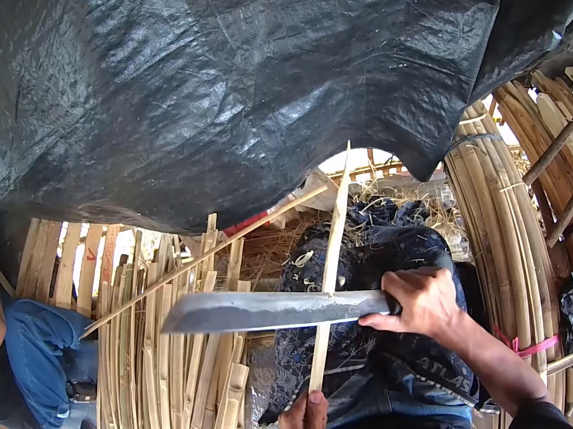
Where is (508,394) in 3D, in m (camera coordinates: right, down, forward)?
(0.323, 0.264, 0.239)

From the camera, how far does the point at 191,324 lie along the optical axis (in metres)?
0.257

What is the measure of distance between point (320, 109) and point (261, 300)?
1.571 feet

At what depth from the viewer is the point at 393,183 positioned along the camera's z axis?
46.19 inches

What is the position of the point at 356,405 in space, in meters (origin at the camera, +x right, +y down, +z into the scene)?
(0.116, 0.328, 0.379)

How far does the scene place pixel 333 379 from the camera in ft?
1.406

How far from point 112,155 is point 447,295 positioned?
614 mm

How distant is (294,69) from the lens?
45.4cm

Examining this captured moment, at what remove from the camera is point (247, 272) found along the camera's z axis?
1.176 metres

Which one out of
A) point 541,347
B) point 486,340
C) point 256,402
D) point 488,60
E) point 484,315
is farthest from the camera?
point 256,402

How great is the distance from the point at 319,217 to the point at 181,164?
2.455 feet

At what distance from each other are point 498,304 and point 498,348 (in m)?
0.202

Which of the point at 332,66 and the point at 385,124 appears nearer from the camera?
the point at 332,66

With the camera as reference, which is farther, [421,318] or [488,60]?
[488,60]

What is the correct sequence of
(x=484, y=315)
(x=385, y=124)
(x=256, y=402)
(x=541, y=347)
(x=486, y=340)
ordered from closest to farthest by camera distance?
1. (x=486, y=340)
2. (x=541, y=347)
3. (x=484, y=315)
4. (x=256, y=402)
5. (x=385, y=124)

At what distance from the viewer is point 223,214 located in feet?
2.588

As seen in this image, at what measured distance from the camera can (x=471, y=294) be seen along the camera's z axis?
0.493 m

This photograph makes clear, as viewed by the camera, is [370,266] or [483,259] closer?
[483,259]

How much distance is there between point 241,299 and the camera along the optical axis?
280mm

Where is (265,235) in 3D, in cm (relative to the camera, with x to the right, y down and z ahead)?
(-9.1, 9.3, 120.5)

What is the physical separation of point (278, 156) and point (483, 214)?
19.40 inches

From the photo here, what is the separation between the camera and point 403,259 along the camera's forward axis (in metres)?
0.569

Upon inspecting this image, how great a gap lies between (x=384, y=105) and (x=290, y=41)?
1.135ft
